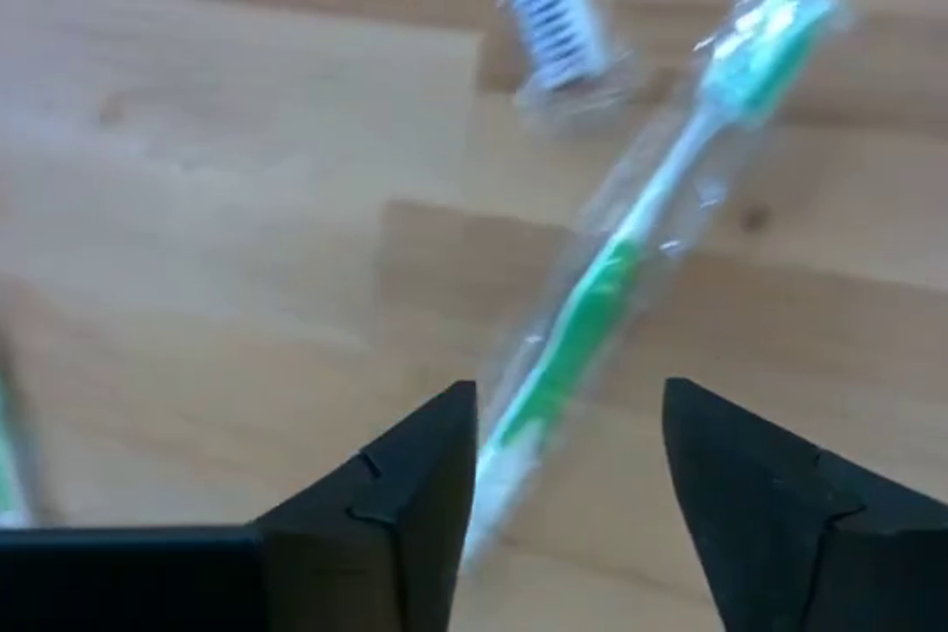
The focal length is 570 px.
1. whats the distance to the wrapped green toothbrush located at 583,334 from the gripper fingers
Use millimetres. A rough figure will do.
40 millimeters
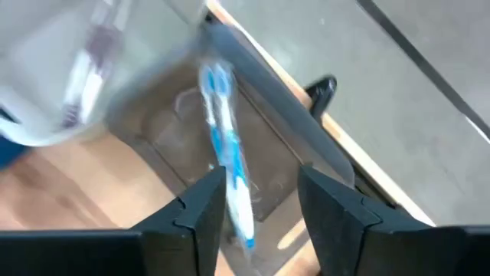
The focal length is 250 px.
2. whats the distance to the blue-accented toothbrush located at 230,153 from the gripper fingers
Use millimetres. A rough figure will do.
143 millimeters
